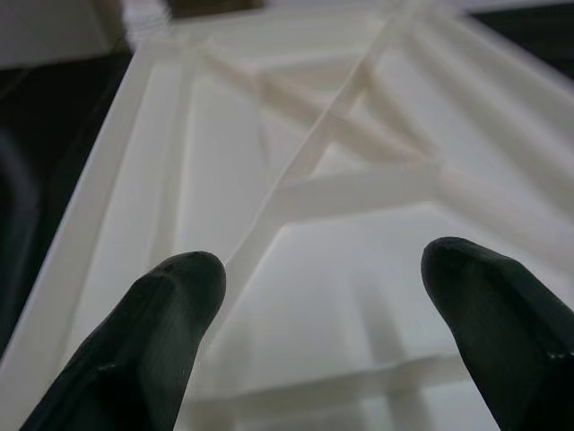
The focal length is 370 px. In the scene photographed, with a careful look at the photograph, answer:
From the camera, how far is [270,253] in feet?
0.641

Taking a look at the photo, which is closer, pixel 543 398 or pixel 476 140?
pixel 543 398

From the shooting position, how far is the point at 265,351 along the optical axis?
0.157 m

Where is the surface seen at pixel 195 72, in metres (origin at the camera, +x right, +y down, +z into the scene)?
(-0.088, -0.133, 0.338)

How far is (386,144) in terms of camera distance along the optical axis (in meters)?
0.245

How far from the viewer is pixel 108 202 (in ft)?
0.684

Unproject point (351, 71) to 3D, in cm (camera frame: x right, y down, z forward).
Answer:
(4.8, -11.5, 29.3)

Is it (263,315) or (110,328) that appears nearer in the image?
(110,328)

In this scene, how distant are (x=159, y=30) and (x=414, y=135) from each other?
0.263 m

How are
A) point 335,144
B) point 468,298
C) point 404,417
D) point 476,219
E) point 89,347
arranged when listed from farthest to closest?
point 335,144 > point 476,219 > point 404,417 > point 468,298 > point 89,347

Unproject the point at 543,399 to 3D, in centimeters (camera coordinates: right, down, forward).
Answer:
(4.2, 3.1, 6.1)

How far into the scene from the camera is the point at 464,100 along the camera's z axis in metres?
0.274

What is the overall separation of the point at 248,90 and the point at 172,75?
0.091 meters

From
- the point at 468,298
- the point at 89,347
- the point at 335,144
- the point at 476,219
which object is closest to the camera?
the point at 89,347

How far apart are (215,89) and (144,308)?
0.959 ft

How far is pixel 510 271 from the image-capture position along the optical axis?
2.88 inches

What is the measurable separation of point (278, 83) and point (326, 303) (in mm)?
172

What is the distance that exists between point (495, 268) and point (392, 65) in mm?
293

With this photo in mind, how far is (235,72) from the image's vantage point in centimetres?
30.3

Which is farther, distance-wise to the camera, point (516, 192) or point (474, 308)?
point (516, 192)

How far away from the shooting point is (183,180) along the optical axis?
0.229 m

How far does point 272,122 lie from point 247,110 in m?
0.030

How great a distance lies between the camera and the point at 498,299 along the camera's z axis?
72mm
